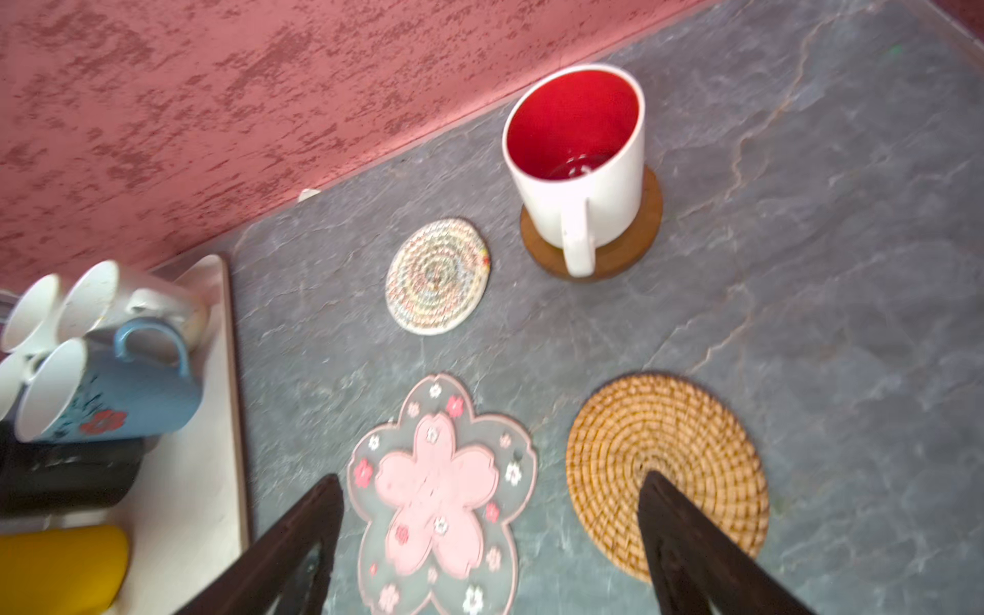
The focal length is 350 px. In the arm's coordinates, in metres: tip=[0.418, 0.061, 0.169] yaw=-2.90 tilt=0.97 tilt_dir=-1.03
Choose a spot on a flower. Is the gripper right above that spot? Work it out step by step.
Flower: at (107, 419)
Where the gripper would land: (575, 482)
Offset right in the picture ≈ -0.383 m
Offset up in the picture ≈ 0.046 m
Picture right, in the arm's axes = (cos(yaw), sin(yaw)) = (cos(-2.90), sin(-2.90)) = (-0.971, -0.239)
Picture up, in the arm's axes = (-sin(yaw), cos(yaw)) = (0.239, -0.971)
Move = offset right × picture right + offset up × picture up = -0.383 × (-0.971, -0.239) + 0.046 × (0.239, -0.971) = (0.383, 0.047) m
New position = tip + move = (0.418, 0.061) + (0.383, 0.047) = (0.801, 0.108) m
Length of the move = √(0.383² + 0.047²) = 0.386 m
Lined up (within 0.02 m)? 0.386 ≥ 0.02, so no
